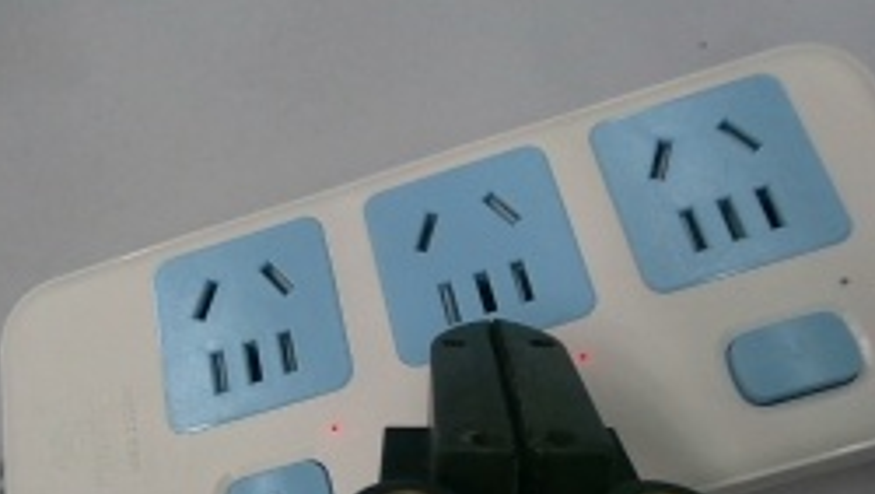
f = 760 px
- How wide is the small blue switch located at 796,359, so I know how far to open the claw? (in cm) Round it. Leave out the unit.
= 1
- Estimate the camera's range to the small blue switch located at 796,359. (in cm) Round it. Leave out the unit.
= 12
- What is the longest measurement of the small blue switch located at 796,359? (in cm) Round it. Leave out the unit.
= 2
